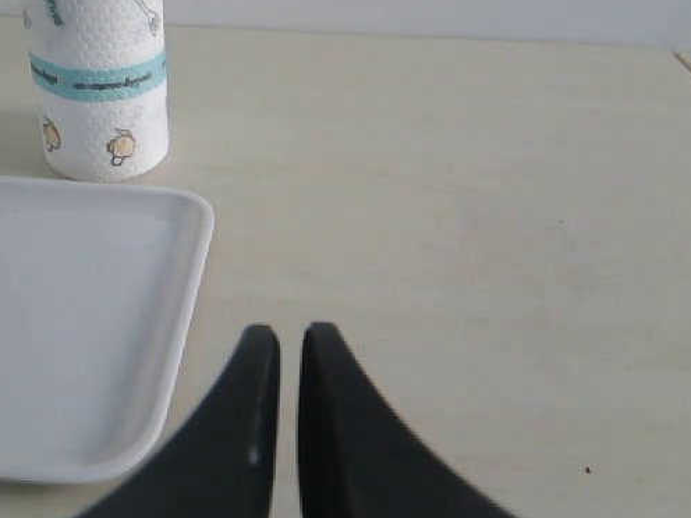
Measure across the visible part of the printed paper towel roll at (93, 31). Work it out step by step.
Physical span ≈ 7.7 cm
Endpoints: (29, 34), (164, 28)
Span in pixels = √((164 − 29)² + (34 − 28)²) = 135 px
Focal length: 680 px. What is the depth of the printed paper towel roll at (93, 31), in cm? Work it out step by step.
Distance = focal length × physical span / span in pixels = 680 × 7.7 / 135 = 38.8 cm
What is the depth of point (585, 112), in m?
0.56
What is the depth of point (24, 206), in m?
0.42
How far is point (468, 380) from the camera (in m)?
0.33
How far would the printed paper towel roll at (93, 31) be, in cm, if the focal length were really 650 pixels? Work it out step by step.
Distance = focal length × physical span / span in pixels = 650 × 7.7 / 135 = 37.1 cm
